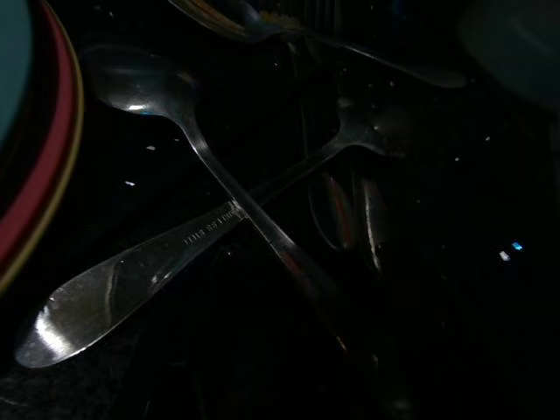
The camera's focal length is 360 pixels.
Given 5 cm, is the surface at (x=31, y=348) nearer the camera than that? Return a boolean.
false
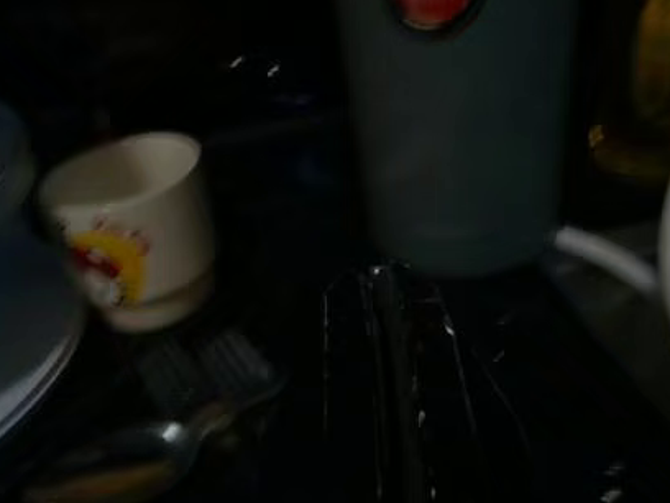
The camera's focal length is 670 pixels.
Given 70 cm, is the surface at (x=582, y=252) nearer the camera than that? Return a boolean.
true
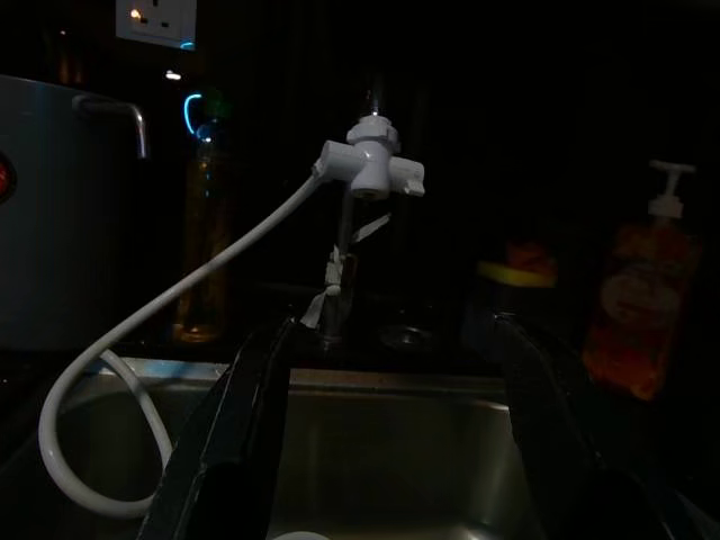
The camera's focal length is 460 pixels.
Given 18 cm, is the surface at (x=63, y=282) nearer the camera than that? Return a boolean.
false
